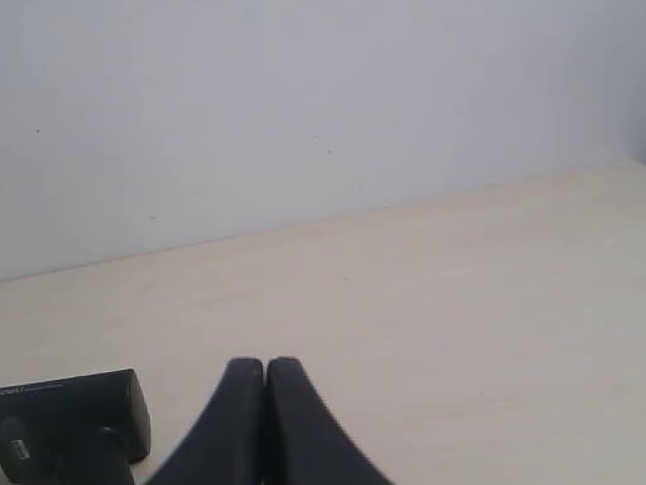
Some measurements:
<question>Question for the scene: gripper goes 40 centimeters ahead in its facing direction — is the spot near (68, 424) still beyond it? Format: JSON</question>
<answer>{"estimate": false}</answer>
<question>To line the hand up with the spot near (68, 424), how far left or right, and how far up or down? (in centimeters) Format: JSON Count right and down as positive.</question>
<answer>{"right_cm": -12.1, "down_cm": 17.8}</answer>
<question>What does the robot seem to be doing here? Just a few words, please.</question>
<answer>No clear task; hovering over a mostly bare table</answer>
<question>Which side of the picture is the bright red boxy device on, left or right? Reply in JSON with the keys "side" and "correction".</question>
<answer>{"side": "left", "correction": "The boxy device is black, not bright red."}</answer>
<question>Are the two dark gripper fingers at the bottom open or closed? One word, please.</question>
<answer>Closed</answer>
